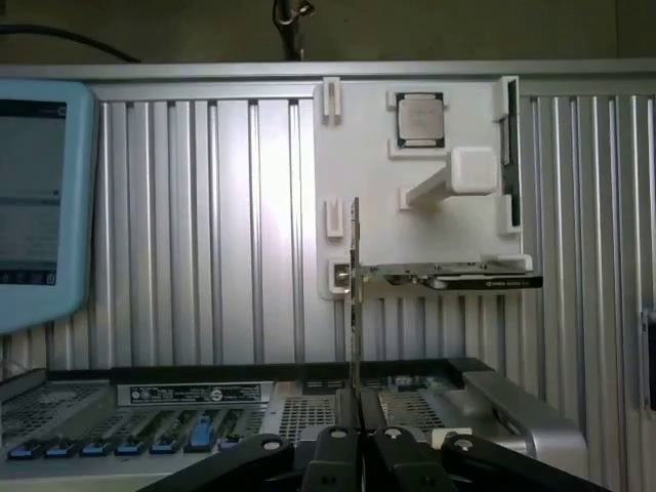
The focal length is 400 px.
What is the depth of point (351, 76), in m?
0.40
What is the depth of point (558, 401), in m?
0.40
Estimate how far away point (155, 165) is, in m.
0.39
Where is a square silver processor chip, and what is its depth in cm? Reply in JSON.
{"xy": [420, 110], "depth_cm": 37.6}
